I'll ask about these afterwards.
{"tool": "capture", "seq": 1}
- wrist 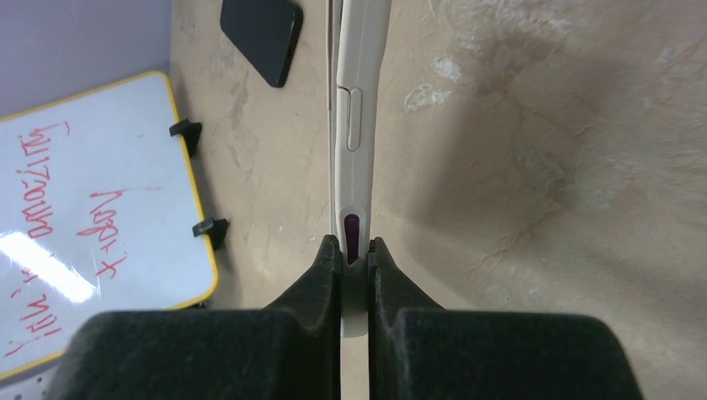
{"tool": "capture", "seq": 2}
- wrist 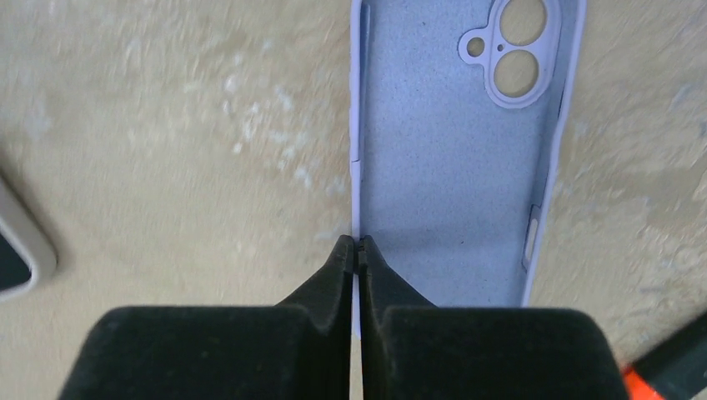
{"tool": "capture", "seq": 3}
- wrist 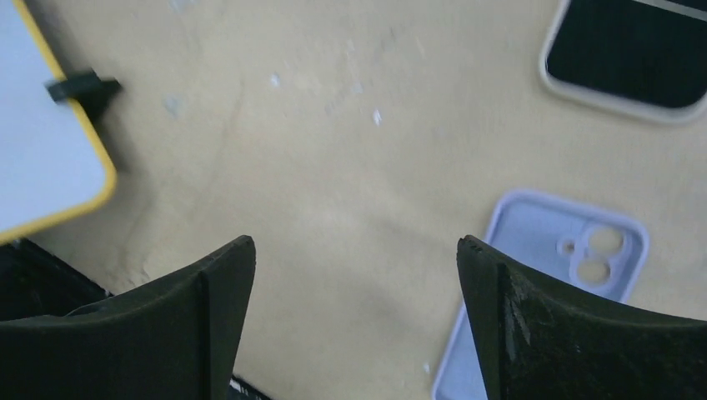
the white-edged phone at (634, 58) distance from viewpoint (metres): 0.16
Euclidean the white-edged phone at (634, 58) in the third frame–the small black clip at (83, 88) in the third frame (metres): 0.32
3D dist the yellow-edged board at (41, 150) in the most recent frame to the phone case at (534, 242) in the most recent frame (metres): 0.31
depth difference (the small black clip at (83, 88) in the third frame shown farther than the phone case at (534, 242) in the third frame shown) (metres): 0.04
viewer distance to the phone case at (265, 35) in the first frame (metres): 0.32
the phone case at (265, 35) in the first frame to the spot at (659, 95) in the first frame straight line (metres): 0.29
